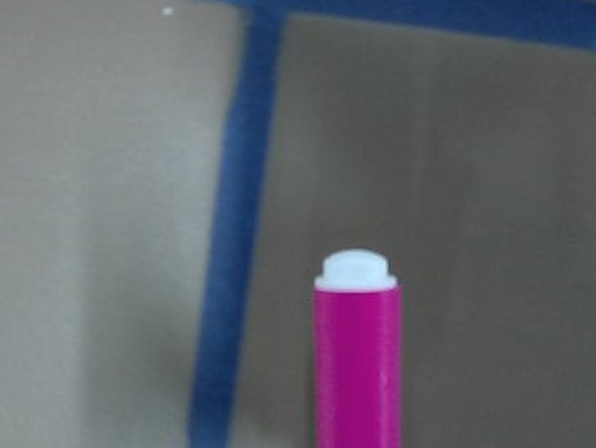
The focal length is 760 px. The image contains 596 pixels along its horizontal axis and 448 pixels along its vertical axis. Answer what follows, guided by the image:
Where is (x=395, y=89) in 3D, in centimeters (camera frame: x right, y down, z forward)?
(2.2, -3.0, 17.3)

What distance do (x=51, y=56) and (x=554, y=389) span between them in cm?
14.2

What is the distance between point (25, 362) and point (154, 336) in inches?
1.29

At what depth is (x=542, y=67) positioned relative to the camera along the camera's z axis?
17.1 centimetres

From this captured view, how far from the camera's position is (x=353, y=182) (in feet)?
0.577

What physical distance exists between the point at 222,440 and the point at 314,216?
0.060 meters

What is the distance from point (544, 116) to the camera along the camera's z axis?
172 millimetres

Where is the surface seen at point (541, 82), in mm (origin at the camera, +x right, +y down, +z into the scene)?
(54, -31, 171)

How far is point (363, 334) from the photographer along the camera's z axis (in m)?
0.144

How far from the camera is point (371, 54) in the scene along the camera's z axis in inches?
6.78

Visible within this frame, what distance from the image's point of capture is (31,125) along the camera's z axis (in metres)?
0.180

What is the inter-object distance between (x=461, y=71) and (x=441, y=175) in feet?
0.077

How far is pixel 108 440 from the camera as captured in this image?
185 mm

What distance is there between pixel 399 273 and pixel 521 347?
0.034 metres

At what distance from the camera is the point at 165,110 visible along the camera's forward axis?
177 millimetres

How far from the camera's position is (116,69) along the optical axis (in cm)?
17.7

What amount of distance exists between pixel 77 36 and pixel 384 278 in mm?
91

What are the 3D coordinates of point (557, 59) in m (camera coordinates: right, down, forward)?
(0.058, -0.036, 0.171)
